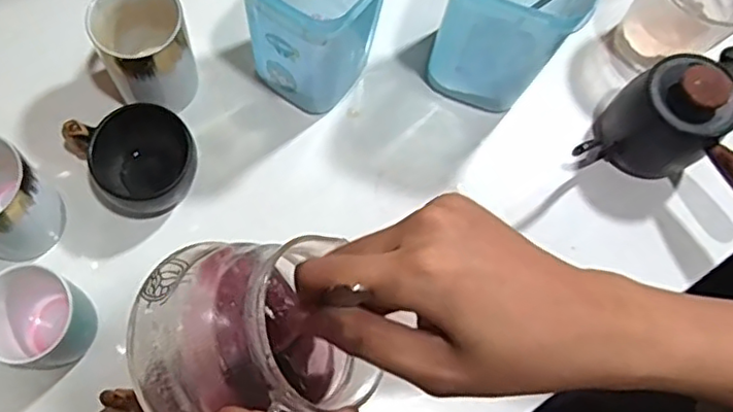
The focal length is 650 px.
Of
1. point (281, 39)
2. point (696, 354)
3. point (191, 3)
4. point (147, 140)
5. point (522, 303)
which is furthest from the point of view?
point (191, 3)

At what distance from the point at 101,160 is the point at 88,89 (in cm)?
8.7

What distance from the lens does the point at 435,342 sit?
0.26 meters

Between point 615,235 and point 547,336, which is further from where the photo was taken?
point 615,235

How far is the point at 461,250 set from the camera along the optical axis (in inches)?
9.93

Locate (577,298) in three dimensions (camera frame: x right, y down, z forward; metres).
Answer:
(0.082, 0.036, 0.271)

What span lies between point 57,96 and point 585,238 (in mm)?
463

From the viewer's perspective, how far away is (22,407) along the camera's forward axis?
0.46 m

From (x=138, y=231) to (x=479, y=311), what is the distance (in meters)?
0.35

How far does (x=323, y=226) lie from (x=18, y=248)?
0.24 metres

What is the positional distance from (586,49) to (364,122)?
0.21 m

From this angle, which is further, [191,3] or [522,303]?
[191,3]

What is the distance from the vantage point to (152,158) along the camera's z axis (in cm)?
52.1

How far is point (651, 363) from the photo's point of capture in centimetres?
27.7

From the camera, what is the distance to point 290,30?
1.474 feet

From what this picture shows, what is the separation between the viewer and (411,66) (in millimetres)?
583

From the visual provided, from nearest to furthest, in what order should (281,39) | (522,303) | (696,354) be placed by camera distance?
1. (522,303)
2. (696,354)
3. (281,39)

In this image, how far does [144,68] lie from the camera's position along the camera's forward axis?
475 mm

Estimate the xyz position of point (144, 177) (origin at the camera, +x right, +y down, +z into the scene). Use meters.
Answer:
(-0.184, -0.023, 0.518)

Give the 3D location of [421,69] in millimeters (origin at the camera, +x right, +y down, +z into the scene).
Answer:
(47, -122, 583)

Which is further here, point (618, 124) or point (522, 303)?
point (618, 124)

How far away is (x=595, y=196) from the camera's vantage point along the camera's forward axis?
0.57 m

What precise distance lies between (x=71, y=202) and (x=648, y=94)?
0.46 metres
